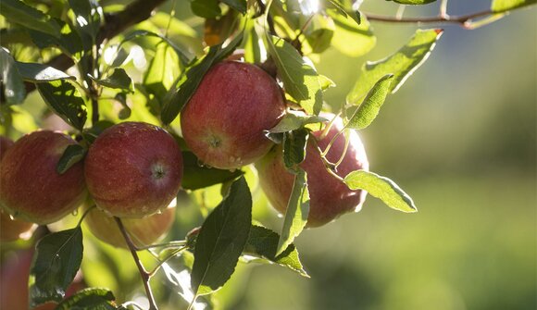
[request] Compute the depth of the ripe apple at column 318, row 176 in camera coordinates. Answer in mm.
[reply] 847
[request] How far does the camera sit from the spot at pixel column 287, row 30? Answer in mm.
[reply] 931
[request] What's the range from the camera to the green leaf at column 222, row 240? Answer in mm.
[reply] 818
[request] Depth estimate for the spot at pixel column 245, row 230, please. Answer in mm.
[reply] 808
[request] Is the spot at pixel column 227, row 217 out past 1600 mm from the camera?
[reply] no
[request] Please give distance of the green leaf at column 222, row 240 from the ripe apple at column 318, row 176. Answer in mm.
[reply] 83
[request] how far away is the spot at pixel column 300, row 34 from the camera in this shot
Answer in mm.
[reply] 906
